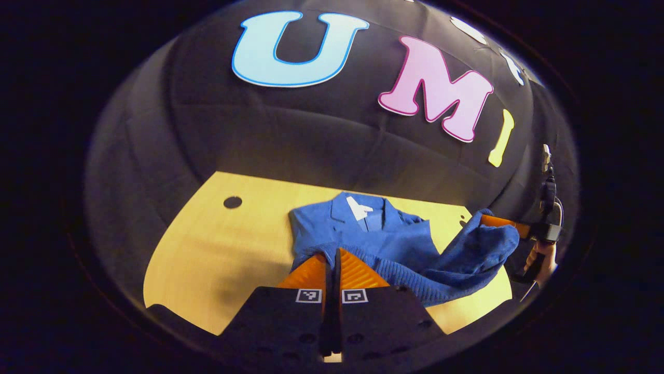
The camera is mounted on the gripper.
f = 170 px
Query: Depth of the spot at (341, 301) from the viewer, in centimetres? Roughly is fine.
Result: That's 6 centimetres.
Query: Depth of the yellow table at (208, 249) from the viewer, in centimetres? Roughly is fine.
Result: That's 27 centimetres.
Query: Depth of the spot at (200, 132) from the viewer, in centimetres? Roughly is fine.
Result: That's 35 centimetres.
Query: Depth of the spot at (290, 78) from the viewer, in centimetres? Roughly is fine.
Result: That's 29 centimetres.
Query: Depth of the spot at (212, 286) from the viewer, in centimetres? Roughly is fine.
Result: That's 20 centimetres.
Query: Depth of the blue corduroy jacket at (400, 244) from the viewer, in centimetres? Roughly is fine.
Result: That's 37 centimetres.
